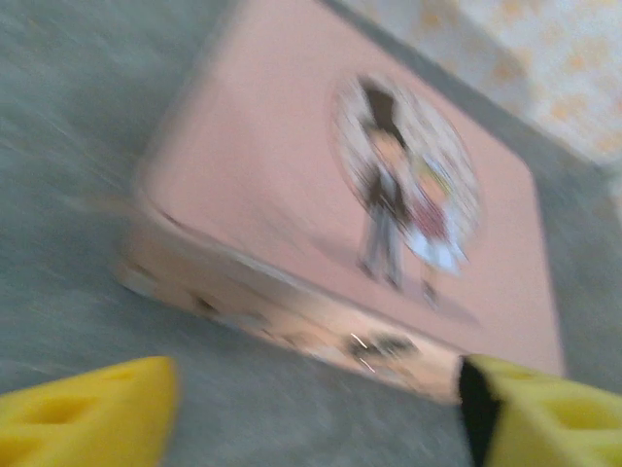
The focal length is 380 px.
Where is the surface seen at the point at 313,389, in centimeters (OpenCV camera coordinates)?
(0.4, 9.2, 22.6)

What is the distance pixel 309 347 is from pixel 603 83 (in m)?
0.601

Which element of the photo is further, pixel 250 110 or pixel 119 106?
pixel 119 106

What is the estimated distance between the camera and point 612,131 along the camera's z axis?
62.5 cm

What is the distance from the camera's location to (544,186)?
51.4 cm

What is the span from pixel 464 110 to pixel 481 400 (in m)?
0.458

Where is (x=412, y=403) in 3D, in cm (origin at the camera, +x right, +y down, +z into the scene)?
(7.3, 11.6, 26.1)

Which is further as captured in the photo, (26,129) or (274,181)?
(26,129)

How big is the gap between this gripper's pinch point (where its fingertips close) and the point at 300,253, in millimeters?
64

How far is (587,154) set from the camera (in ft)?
2.207

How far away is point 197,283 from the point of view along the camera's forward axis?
165 millimetres

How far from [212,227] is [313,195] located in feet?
0.164

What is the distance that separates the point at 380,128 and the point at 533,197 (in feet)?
0.486

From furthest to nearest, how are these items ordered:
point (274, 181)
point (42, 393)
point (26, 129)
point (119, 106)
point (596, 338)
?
point (596, 338), point (119, 106), point (26, 129), point (274, 181), point (42, 393)

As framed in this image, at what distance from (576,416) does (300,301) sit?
102mm

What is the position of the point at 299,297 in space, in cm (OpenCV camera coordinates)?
(-0.3, 2.5, 15.5)

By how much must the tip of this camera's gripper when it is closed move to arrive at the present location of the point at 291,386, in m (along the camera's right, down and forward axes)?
(-0.010, 0.053, 0.125)

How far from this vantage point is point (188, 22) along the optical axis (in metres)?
0.281

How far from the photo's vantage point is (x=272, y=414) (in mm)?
208

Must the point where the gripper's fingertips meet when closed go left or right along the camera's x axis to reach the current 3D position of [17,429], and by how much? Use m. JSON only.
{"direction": "left", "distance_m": 0.049}

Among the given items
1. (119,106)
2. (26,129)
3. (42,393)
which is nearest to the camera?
(42,393)

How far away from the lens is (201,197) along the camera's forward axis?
5.42 inches

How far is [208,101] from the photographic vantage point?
155 mm

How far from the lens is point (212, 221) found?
0.448 ft

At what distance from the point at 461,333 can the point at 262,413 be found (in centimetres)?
11.2

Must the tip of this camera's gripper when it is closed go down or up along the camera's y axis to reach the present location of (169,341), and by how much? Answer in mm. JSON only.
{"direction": "down", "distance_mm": 20}

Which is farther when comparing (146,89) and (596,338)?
(596,338)
